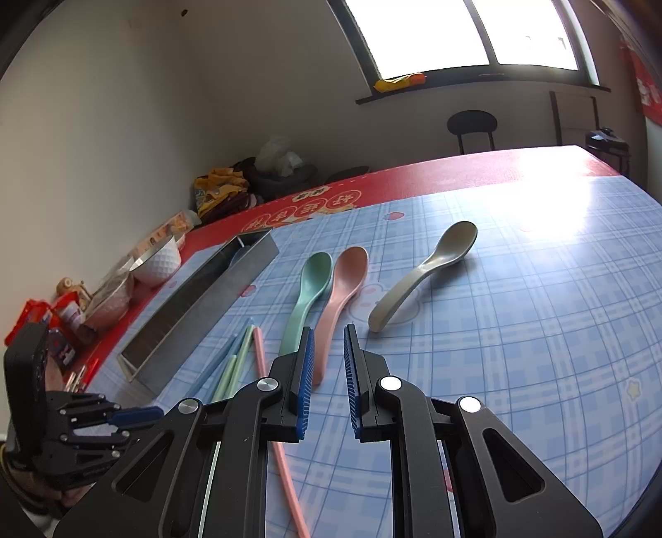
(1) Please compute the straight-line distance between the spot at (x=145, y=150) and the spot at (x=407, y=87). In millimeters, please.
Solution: 1197 mm.
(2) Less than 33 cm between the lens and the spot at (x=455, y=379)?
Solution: Yes.
